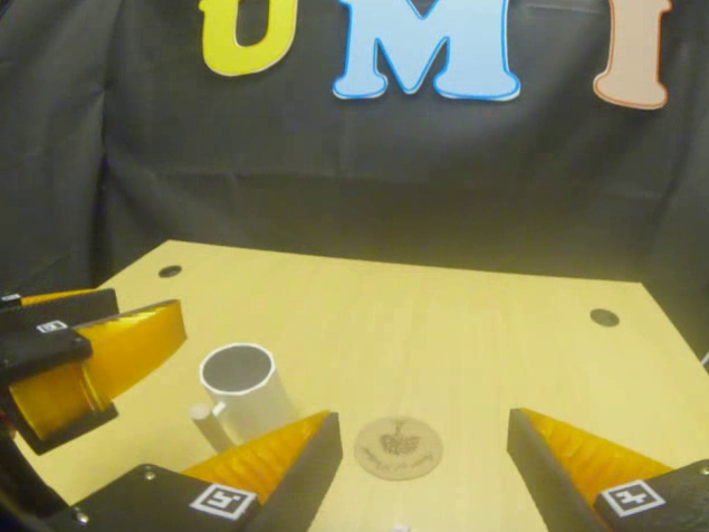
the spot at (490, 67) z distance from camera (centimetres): 49.0
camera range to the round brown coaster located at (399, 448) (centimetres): 29.9
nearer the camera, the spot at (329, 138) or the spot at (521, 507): spot at (521, 507)
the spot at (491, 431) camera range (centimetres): 31.0
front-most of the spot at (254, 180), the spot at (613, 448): spot at (613, 448)
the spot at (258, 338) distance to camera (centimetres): 49.6
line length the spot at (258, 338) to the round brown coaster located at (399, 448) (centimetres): 27.5
